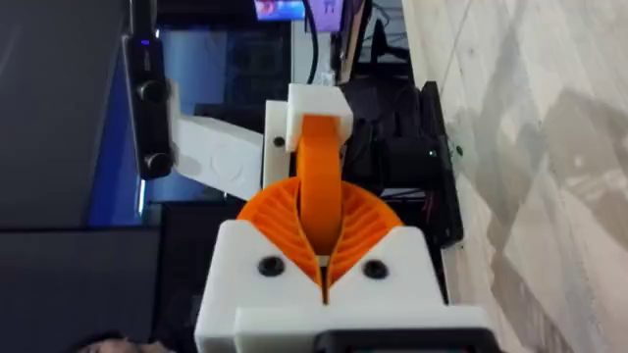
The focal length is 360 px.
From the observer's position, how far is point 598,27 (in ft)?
0.66

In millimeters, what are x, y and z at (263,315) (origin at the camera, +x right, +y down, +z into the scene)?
(-16, 42, 105)

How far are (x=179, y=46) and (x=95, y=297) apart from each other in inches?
82.07

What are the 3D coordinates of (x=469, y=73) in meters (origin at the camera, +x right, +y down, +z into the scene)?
(0.150, -0.098, 0.356)

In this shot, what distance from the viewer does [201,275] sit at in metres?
1.46

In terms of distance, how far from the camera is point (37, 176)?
187.2 cm

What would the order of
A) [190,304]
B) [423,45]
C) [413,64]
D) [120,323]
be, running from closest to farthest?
[423,45]
[413,64]
[190,304]
[120,323]

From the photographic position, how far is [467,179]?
36.2 centimetres

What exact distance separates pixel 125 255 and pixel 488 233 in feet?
5.33

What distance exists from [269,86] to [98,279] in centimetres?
180.7

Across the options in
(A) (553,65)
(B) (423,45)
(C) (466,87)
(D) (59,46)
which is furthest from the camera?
(D) (59,46)

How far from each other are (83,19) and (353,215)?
2767 mm

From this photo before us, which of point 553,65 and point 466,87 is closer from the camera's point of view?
point 553,65

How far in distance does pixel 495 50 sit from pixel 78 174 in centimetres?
219.9

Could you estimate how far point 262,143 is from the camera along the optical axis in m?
0.28

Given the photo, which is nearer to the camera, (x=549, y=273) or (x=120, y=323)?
(x=549, y=273)

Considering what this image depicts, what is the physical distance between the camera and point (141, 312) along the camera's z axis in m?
1.51

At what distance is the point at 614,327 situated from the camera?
0.19 meters

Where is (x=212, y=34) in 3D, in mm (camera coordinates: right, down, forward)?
(-863, -1117, 2925)

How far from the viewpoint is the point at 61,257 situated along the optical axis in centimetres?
155.7

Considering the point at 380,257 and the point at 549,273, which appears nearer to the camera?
the point at 380,257

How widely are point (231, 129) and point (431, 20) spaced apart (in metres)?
0.31

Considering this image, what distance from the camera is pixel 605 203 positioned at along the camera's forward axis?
197 mm
